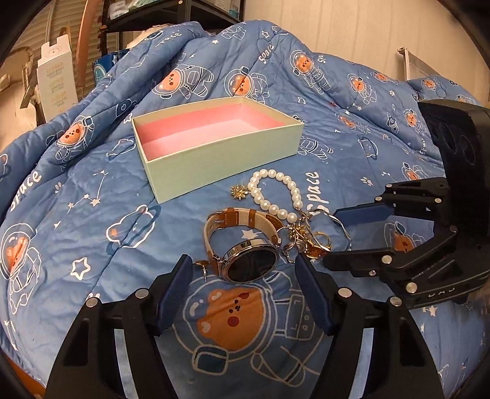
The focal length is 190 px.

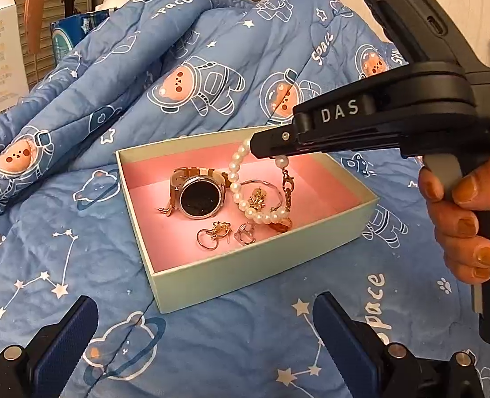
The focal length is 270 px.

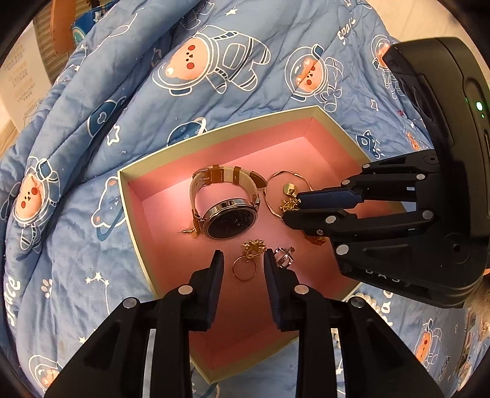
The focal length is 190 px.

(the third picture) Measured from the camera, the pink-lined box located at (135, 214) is 11.4cm away.
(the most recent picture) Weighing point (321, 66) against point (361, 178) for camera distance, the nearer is point (361, 178).
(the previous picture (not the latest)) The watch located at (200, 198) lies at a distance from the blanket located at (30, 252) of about 15.6cm.
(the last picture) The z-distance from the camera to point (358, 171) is 16.0cm.
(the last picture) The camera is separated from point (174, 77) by 12.9cm.
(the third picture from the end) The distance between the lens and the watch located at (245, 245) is 11.1cm.
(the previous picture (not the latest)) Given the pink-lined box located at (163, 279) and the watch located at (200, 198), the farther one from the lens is the watch.
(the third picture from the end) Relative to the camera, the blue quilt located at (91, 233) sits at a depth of 12.7cm.
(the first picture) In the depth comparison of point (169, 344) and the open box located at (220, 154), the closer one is point (169, 344).
